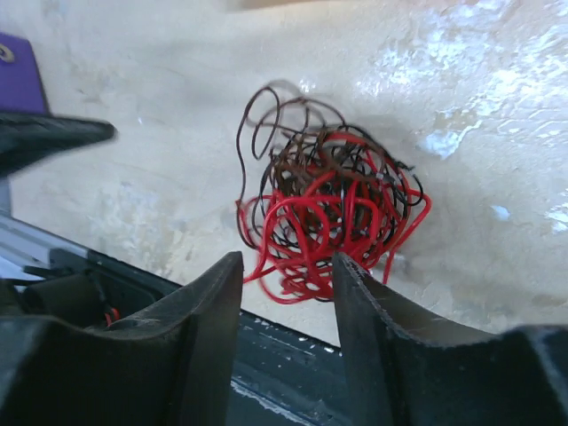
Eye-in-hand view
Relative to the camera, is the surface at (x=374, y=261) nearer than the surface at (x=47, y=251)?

Yes.

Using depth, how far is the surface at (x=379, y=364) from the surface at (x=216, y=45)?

258 millimeters.

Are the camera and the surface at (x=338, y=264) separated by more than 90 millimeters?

Yes.

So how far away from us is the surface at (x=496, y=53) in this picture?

171 millimeters.

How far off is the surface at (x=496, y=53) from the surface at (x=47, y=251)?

505 millimeters.

